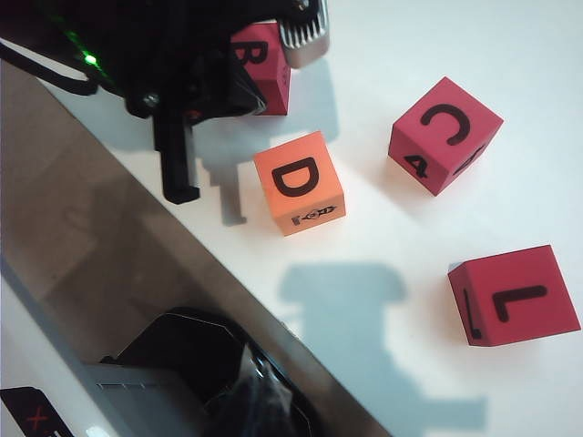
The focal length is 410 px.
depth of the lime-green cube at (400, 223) I don't see the lime-green cube anywhere in the frame.
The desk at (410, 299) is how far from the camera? 29.7 centimetres
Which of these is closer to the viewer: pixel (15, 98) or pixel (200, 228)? pixel (200, 228)
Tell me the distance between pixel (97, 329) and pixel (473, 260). 113.4 centimetres
